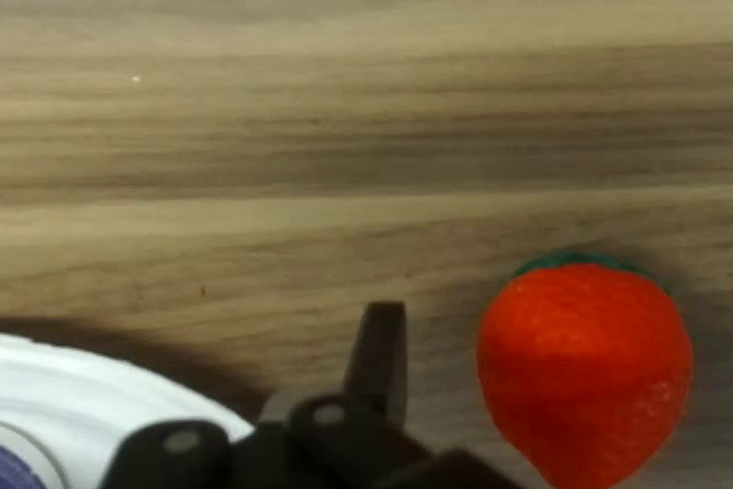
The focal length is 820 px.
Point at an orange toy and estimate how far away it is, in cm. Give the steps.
Position in the image: (584, 366)
Opposite edges: (506, 284), (663, 445)
Apparent span = √((663 - 506)² + (445 - 284)²) = 225 px
Actual span ≈ 4.5 cm
Distance = focal length · actual span / apparent span = 820 · 4.5 / 225 = 16.4 cm
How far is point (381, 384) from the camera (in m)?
0.126
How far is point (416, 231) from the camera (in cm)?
18.9
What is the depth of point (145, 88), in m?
0.179
